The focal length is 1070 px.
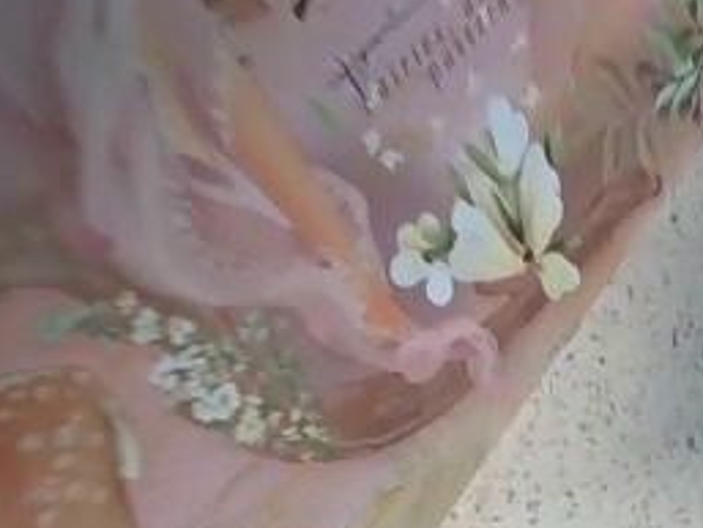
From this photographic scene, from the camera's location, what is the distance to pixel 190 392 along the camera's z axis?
0.129m

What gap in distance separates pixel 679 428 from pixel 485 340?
0.191 m

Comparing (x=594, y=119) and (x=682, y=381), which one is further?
(x=682, y=381)

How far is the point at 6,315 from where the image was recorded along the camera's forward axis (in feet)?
0.375

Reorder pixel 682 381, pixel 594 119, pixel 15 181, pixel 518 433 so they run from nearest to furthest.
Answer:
pixel 15 181
pixel 594 119
pixel 518 433
pixel 682 381

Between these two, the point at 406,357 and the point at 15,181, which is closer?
the point at 15,181

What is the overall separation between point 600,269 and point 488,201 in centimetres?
2.8

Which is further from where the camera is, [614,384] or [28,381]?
[614,384]

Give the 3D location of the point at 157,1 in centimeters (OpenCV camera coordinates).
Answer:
(-2.3, -3.1, 12.4)

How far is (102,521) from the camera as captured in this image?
0.402 ft

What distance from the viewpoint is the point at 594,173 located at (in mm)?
175

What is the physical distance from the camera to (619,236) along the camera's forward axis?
0.585 feet

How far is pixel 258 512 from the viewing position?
13.5cm

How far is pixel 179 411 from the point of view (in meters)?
0.128

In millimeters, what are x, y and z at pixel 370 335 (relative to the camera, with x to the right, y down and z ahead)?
(3, 9, 146)

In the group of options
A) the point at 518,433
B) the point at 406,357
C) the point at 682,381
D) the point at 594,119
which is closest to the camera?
the point at 406,357

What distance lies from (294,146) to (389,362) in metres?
0.033

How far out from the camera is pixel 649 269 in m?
0.321

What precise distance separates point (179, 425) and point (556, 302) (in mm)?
67

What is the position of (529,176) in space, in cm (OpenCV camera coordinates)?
(2.8, -1.4, 16.5)

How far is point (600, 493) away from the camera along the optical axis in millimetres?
306

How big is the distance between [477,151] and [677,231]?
0.626 feet
